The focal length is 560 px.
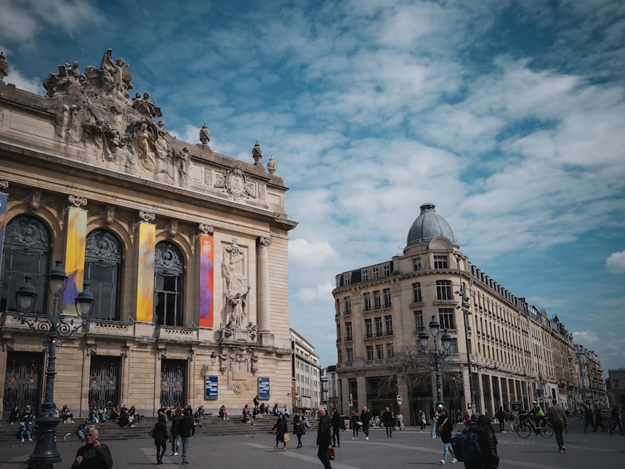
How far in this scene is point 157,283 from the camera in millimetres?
37196

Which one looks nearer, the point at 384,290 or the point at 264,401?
the point at 264,401

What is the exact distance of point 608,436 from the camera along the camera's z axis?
2782 cm

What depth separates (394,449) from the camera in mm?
20588

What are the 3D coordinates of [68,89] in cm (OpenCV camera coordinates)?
(-1510, -896, 3465)

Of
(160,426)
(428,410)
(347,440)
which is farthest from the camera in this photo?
(428,410)

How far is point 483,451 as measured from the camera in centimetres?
825

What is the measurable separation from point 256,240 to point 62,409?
18.2 meters

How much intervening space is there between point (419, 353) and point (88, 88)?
37.5 meters

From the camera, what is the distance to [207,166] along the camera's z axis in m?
40.8

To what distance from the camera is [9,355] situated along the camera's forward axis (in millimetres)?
29214

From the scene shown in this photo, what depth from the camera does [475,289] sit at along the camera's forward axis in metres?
64.2

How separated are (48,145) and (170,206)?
8.32 meters

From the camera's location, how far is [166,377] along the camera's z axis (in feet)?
115

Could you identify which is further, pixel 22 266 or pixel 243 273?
pixel 243 273

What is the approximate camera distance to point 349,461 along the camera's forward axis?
1627 centimetres

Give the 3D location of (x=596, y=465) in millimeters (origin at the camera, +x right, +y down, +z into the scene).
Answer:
(7048, 5722, 13723)

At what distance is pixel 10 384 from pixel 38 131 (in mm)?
14312

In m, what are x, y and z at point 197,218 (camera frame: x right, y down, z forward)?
(-8.03, -1.11, 38.87)

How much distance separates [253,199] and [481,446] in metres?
35.8

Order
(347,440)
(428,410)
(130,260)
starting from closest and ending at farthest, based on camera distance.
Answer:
(347,440), (130,260), (428,410)

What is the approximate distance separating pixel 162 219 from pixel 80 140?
23.4ft
